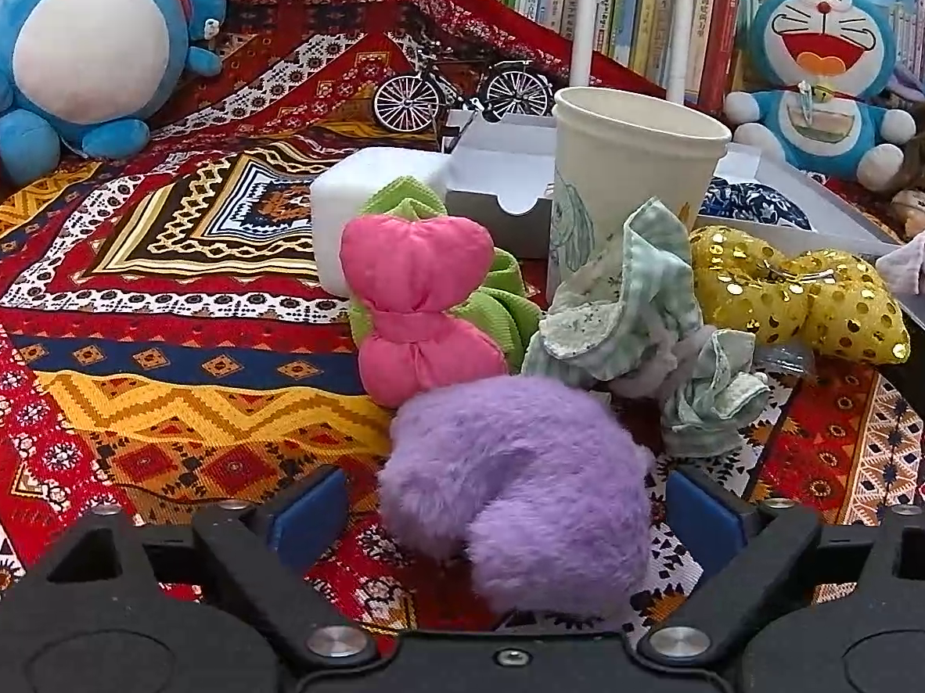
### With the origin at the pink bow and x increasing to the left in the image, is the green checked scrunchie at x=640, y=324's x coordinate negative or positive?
negative

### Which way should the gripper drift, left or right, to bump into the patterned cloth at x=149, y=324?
left

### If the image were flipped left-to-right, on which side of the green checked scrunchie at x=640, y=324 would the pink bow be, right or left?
right

